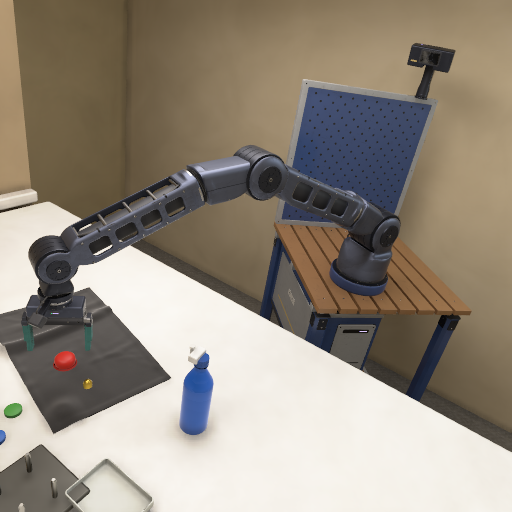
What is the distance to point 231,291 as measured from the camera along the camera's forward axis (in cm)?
284.3

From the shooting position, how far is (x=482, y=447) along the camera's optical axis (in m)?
1.089

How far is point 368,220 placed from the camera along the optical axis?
4.292ft

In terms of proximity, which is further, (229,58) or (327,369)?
(229,58)

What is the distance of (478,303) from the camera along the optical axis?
2.032 metres

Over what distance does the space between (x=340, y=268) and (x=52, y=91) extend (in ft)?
6.521

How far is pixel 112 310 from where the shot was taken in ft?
4.341

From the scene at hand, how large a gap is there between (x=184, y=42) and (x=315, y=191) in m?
1.794

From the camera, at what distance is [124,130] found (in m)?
2.967

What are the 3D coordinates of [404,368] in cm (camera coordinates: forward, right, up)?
(236.5, 81.4, -61.7)

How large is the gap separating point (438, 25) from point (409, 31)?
0.116 m

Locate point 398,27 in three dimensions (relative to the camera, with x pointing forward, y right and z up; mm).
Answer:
(1843, 609, 976)

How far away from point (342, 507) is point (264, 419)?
0.257 meters

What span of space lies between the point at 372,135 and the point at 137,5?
1768 mm

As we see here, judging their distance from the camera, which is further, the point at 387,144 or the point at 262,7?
the point at 262,7

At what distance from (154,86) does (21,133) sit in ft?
3.776

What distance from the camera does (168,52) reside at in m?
2.559

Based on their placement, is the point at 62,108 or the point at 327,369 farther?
the point at 62,108

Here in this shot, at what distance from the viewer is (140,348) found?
1193 mm

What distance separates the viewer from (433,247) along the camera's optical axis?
2.063 meters

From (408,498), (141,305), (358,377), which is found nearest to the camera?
(408,498)

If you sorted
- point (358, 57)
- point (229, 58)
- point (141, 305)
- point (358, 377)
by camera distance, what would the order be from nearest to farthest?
point (358, 377), point (141, 305), point (358, 57), point (229, 58)

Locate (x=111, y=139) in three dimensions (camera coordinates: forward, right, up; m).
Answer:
(2.906, -0.973, 0.785)
